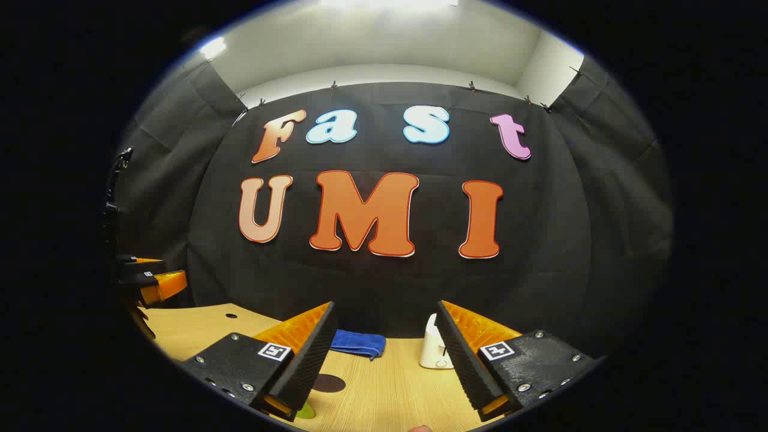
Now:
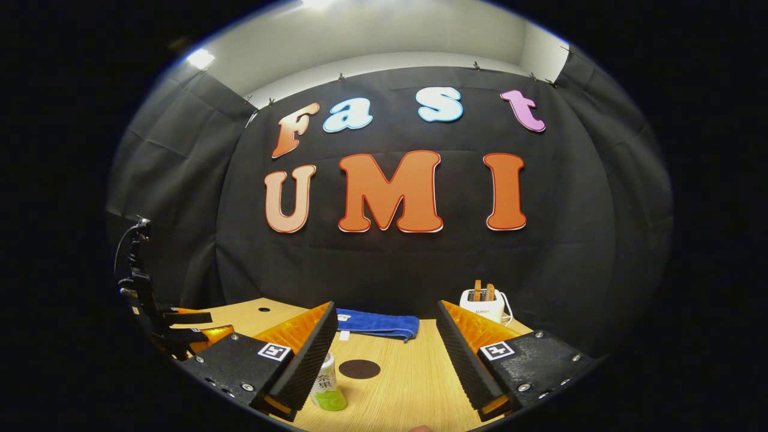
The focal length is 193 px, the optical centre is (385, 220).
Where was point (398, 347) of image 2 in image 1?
[363, 364]
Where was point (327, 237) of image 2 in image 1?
[298, 251]
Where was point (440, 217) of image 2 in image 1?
[412, 242]
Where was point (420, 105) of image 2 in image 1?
[406, 124]
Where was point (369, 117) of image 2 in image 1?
[353, 132]
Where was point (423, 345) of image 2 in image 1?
[389, 363]
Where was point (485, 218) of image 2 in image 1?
[458, 246]
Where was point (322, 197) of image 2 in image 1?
[296, 210]
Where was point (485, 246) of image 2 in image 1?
[455, 272]
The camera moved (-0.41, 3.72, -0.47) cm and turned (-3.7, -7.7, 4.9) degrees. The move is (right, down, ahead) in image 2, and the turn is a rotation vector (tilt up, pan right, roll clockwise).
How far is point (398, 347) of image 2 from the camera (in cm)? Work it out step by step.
Match in image 1: (363, 364)
Lens distortion: too large to triangulate
Depth ~ 40.7 cm
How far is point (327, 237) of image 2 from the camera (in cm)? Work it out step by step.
Match in image 1: (298, 251)
Lens distortion: small
With the camera's turn undone = (298, 251) rotated by (3.7, 7.7, -4.9) degrees = (330, 243)
Disparity in y = 243 - 237 = 6 px, too small to triangulate
Depth ~ 65.1 cm
